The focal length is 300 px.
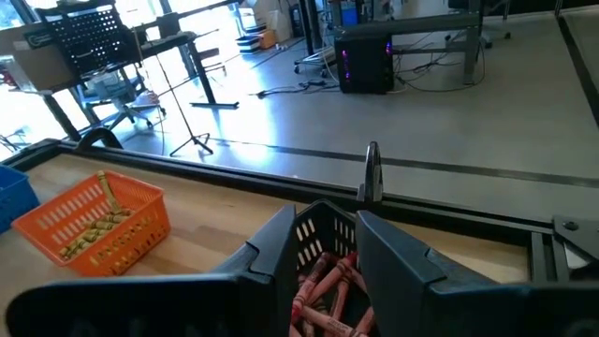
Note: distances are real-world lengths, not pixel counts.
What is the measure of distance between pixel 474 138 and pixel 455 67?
1399mm

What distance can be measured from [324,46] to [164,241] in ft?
14.424

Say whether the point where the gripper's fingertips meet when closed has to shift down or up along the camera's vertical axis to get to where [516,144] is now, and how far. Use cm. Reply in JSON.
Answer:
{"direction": "up", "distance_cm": 17.0}

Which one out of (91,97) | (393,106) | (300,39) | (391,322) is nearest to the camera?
(391,322)

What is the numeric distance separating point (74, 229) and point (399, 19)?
127.52 inches

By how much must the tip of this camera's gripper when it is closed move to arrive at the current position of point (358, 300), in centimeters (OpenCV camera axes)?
(3.3, 8.4, 12.9)

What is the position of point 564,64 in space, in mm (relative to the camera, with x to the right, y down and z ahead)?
(2282, -921, 2626)

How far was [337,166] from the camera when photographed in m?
2.009

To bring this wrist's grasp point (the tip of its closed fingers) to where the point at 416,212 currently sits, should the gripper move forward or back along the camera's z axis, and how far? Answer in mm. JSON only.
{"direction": "forward", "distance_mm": 187}

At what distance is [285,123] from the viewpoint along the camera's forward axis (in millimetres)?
2730

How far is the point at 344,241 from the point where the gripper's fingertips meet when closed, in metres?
0.158

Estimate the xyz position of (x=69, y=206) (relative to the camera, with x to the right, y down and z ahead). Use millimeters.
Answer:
(-298, 47, 382)

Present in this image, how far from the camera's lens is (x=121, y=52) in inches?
87.17

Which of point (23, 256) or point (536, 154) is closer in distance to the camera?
point (23, 256)

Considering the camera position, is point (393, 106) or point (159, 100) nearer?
point (393, 106)

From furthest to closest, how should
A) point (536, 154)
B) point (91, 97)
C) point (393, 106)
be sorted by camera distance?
point (91, 97), point (393, 106), point (536, 154)

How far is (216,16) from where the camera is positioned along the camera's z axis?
439.1 centimetres

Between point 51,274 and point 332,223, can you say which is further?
point 51,274

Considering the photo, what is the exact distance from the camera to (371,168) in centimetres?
32.3

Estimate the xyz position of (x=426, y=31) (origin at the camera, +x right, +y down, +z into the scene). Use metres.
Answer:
(1.069, -1.205, 2.628)

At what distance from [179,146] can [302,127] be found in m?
1.123

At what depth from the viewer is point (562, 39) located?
10.255ft

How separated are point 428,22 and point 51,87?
9.352 ft

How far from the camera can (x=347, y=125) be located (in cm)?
246.2

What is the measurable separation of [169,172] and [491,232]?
44.2cm

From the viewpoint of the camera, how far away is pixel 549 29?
11.455 ft

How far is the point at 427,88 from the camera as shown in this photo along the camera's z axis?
2.766 metres
